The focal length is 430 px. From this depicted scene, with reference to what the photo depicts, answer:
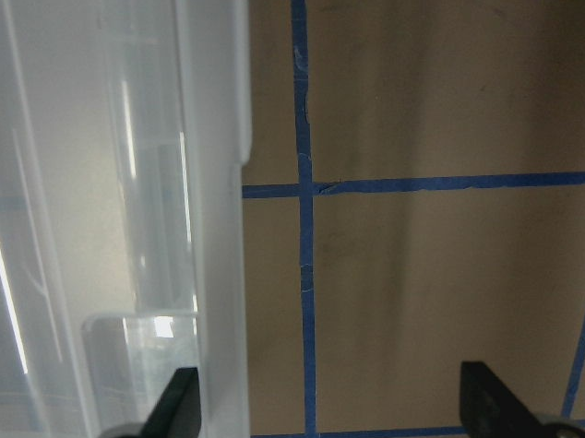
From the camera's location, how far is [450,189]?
0.317 meters

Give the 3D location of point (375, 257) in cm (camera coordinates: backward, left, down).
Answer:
(-33.4, -6.4, 3.0)

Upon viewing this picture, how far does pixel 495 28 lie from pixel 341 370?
28.6cm

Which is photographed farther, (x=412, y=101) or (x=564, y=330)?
(x=564, y=330)

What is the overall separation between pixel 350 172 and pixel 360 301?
108 millimetres

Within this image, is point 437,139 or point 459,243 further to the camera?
point 459,243

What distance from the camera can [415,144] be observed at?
30.4 centimetres

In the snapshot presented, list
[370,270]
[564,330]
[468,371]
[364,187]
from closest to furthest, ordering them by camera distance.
[468,371] → [364,187] → [370,270] → [564,330]

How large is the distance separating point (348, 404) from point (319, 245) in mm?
158

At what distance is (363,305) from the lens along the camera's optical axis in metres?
0.349

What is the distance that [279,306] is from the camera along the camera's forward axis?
1.137ft

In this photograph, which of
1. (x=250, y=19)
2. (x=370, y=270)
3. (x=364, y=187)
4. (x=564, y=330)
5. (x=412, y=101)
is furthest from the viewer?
(x=564, y=330)

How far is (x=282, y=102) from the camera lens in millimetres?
292

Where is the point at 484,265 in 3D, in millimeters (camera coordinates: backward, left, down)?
(-339, -152, 37)

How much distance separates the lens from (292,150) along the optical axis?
304 mm

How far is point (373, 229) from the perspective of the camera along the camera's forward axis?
32.6cm

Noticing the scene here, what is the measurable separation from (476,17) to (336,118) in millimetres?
110

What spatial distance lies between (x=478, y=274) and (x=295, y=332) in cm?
15.5

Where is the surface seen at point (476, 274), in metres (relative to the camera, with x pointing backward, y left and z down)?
(-0.342, -0.147, 0.044)

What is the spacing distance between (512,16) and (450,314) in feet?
0.740

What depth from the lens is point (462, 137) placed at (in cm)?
30.4

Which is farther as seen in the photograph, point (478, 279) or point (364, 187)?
point (478, 279)

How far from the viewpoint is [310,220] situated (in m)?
0.322
